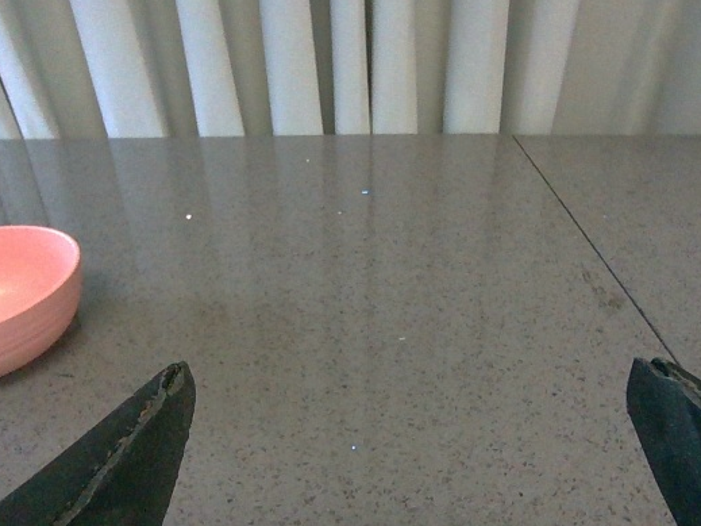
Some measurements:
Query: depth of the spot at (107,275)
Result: 42.5 cm.
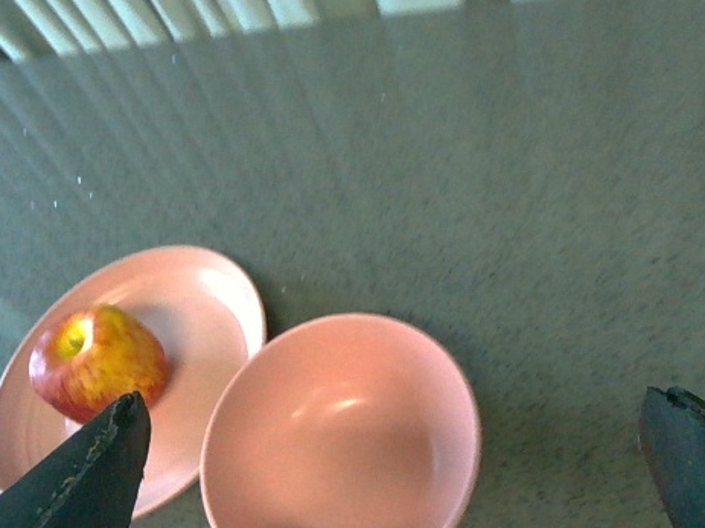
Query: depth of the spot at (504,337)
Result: 35.2 cm.
